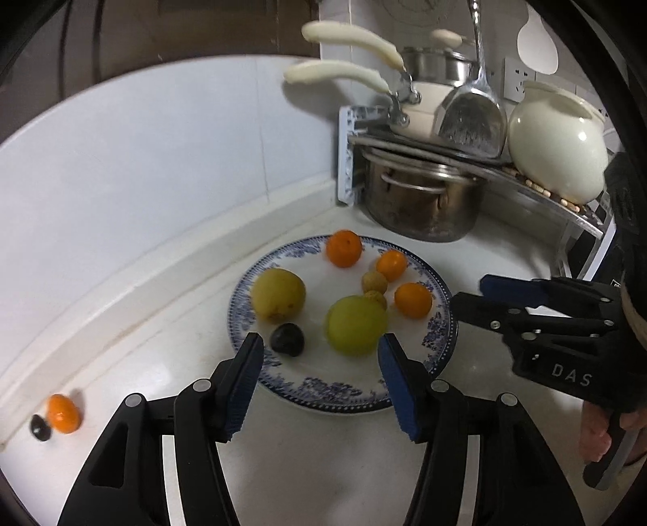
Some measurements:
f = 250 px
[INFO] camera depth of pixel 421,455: 0.127 metres.
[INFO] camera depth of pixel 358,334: 0.168 metres.
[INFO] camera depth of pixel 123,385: 0.159 metres.
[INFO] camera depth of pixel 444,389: 0.067 metres.
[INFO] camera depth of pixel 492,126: 0.201 metres.
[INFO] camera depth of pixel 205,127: 0.198 metres.
